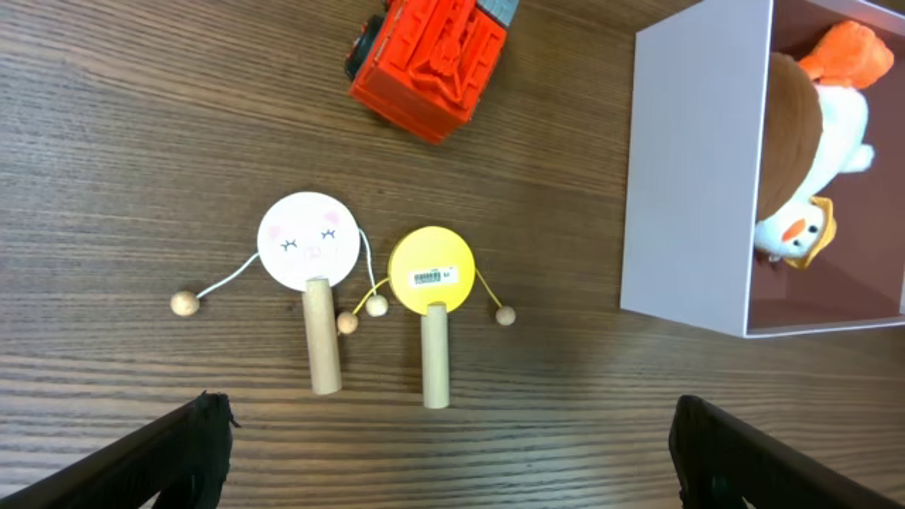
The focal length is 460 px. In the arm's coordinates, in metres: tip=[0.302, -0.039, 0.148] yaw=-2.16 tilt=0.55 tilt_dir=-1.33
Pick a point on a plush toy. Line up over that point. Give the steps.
Plush toy: pixel (850, 58)
Where the gripper would land: (335, 299)
Offset right in the picture ~ 0.298 m
Offset up in the picture ~ 0.146 m
Picture right, in the arm's axes = (cos(yaw), sin(yaw)) = (cos(-2.16), sin(-2.16)) = (-0.556, -0.831)
Picture up, in the arm's axes = (-sin(yaw), cos(yaw)) = (0.831, -0.556)
Move = offset right * picture right + offset up * picture up = 0.298 * (-0.556, -0.831) + 0.146 * (0.831, -0.556) = (-0.044, -0.329) m
Target = tip + move = (0.302, -0.039) + (-0.044, -0.329) = (0.258, -0.368) m
Length of the move = sqrt((-0.044)**2 + (-0.329)**2) = 0.332 m
Lined up to begin with (within 0.02 m)? 0.332 >= 0.02, so no
